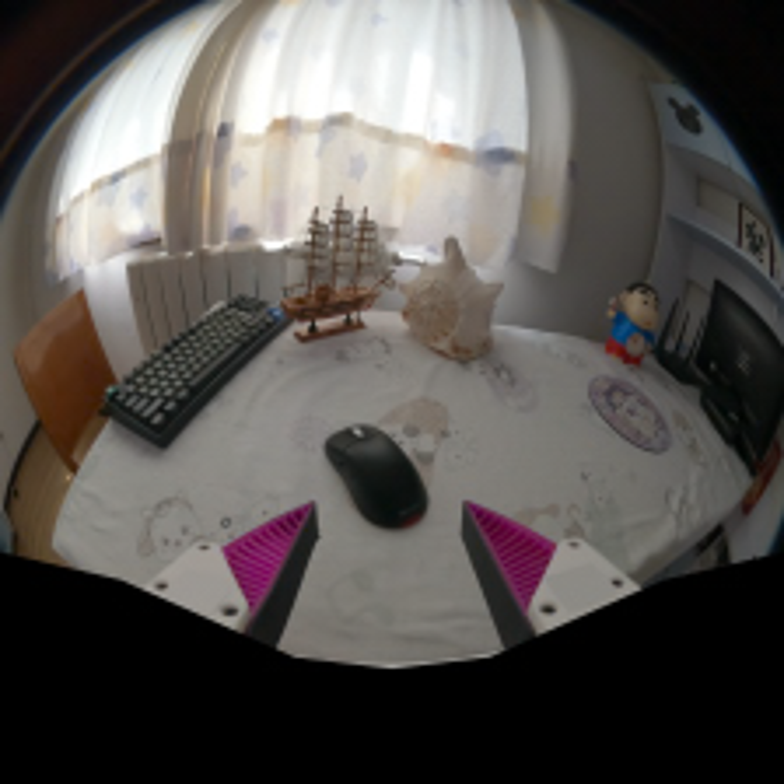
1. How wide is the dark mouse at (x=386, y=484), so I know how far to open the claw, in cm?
Roughly 5.7 cm.
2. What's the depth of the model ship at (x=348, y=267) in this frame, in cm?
Maybe 46.3 cm.
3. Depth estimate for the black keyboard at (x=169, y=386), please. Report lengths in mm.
Estimated at 303 mm.
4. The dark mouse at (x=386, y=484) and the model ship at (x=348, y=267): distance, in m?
Close to 0.353 m.
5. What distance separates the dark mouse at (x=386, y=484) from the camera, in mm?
Its depth is about 260 mm.
